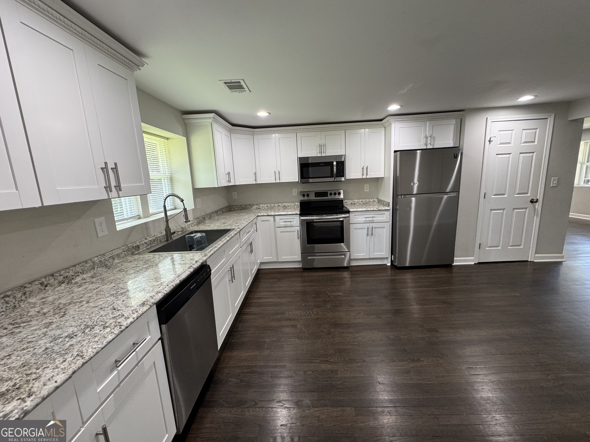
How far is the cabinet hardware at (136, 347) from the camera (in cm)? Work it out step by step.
Edge pixels: (115, 366), (146, 337)
Real size ≈ 17.2 cm
Size in the image = √((146 − 115)² + (366 − 337)²) = 42 px
Focal length ≈ 240 px
Depth = focal length × real size / size in the image = 240 × 17.2 / 42 = 98.3 cm
